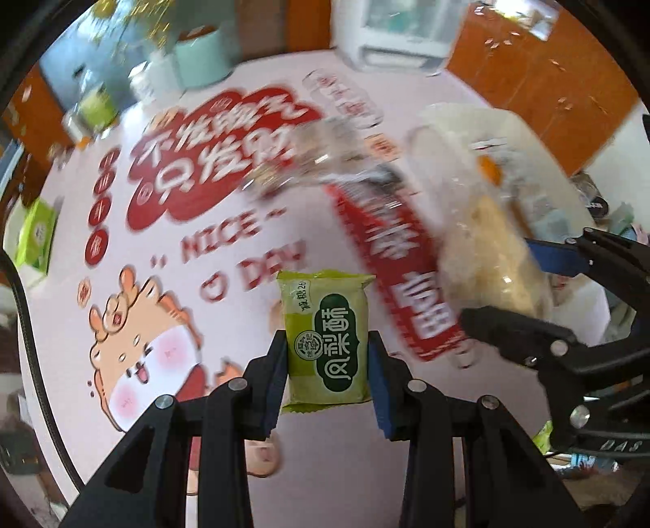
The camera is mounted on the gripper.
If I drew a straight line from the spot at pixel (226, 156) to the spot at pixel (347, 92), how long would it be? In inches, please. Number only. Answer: 9.9
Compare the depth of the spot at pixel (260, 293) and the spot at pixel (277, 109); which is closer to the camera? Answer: spot at pixel (260, 293)
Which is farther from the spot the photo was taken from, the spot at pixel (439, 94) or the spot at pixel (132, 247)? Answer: spot at pixel (439, 94)
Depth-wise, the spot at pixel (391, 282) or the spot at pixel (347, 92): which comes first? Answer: spot at pixel (391, 282)
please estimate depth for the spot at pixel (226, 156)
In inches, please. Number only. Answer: 11.5
